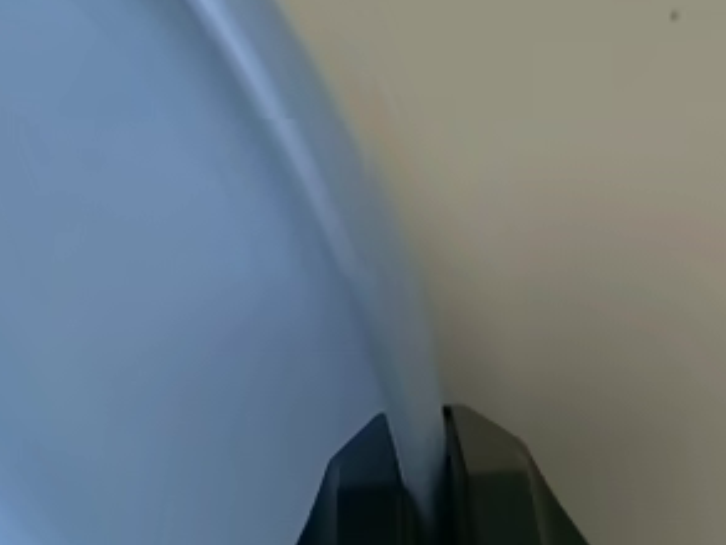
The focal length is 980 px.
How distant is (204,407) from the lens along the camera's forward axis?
0.16m

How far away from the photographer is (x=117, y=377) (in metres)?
0.17

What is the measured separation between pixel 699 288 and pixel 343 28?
4.35 inches

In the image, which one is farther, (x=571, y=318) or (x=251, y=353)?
(x=571, y=318)

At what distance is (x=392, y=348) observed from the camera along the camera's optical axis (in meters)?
0.10

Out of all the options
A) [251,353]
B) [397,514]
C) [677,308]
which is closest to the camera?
[397,514]

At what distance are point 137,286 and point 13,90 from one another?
3.5cm

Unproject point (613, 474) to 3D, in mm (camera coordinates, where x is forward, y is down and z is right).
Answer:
(167, 35, 44)

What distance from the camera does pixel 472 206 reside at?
0.20 meters

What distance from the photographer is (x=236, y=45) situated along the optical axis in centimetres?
8.7

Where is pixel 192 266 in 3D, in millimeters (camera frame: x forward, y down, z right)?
(148, -1, -26)

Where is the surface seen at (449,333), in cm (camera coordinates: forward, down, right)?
(19.4, 1.2, 1.7)

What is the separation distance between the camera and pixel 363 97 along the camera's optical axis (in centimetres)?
22.7

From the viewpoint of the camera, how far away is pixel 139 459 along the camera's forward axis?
0.17 meters

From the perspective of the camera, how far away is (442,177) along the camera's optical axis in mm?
208

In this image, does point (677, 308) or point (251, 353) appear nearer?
point (251, 353)

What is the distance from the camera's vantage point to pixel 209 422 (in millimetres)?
156

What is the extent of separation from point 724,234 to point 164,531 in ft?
0.37

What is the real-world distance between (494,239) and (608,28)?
0.157ft

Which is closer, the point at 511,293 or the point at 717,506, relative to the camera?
the point at 717,506

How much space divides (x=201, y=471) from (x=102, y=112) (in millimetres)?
59

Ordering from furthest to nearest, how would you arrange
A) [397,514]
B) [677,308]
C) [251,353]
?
[677,308] → [251,353] → [397,514]

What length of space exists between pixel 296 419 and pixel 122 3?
62 mm
